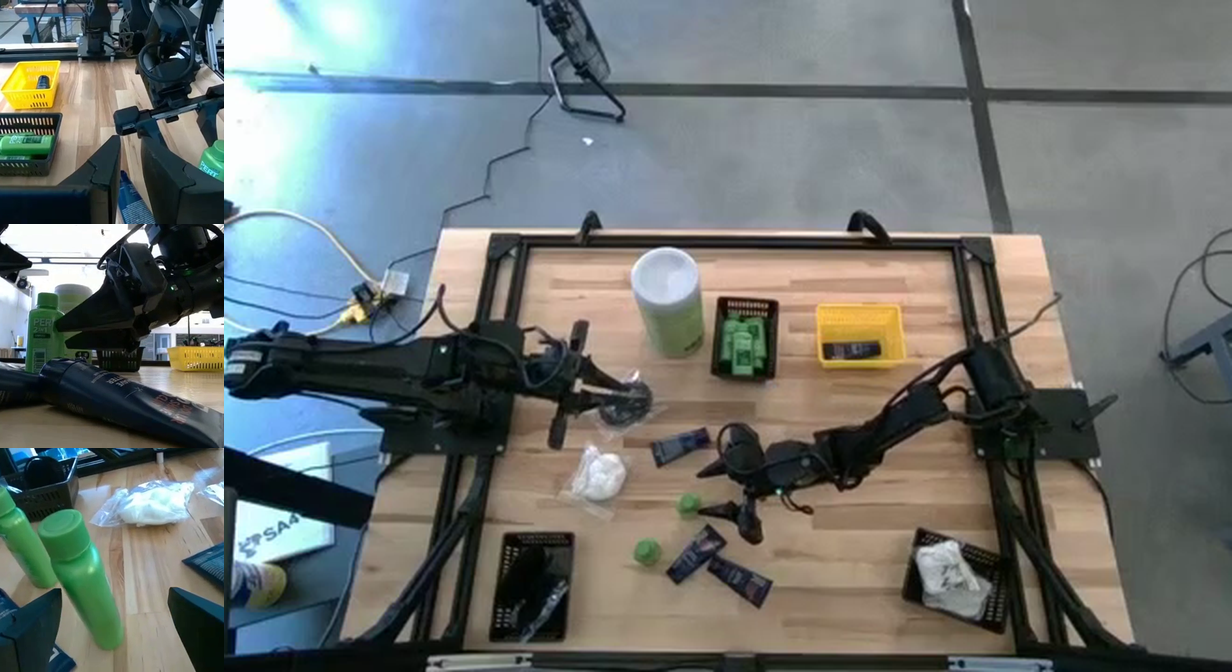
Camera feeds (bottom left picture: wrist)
<question>How far across, left or right, is the upright green bottle at <83, 585> from the jaws? Reply in plain English.</question>
<answer>2 cm to the left, roughly.</answer>
<question>Forward gap along the tool axis between gripper tips and the white soft packet at <155, 501>? Reply in plain English.</question>
<answer>Something like 14 cm.</answer>
<question>Find the left/right offset of the white soft packet at <155, 501> relative to the tips of the gripper. Reply in plain English.</question>
<answer>Probably 5 cm to the right.</answer>
